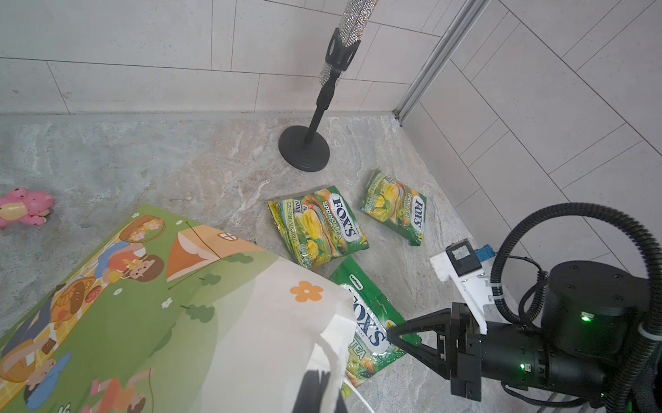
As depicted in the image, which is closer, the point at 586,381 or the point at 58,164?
the point at 586,381

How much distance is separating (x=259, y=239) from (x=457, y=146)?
576mm

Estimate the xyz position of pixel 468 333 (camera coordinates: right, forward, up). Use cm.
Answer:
(14.0, 27.6, -12.2)

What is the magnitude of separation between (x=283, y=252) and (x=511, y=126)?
57.0cm

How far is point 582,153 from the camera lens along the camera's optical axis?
21.64 inches

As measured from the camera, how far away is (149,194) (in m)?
0.40

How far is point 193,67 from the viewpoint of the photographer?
484mm

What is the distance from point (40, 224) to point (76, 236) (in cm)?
3.9

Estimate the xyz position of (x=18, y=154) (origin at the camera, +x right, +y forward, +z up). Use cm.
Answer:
(-43.8, 36.2, 6.8)

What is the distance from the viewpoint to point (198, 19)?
43.5 centimetres

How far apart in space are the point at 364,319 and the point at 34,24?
0.58 m

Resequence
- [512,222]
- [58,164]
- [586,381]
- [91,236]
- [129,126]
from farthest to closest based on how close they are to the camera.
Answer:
[512,222], [129,126], [58,164], [91,236], [586,381]

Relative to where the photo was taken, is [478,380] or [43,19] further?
[43,19]

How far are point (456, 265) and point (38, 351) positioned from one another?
0.39 metres

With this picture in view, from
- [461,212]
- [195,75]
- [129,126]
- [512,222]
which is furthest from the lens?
[461,212]

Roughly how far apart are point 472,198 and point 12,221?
0.86m

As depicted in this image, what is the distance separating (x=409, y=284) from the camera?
507mm

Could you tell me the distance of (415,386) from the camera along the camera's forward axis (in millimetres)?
413

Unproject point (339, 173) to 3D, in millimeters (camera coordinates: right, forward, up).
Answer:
(15, 585, 63)

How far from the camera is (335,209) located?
51.1cm

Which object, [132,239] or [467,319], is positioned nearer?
[132,239]

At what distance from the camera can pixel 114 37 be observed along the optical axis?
399 mm

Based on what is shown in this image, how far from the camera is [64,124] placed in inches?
16.10
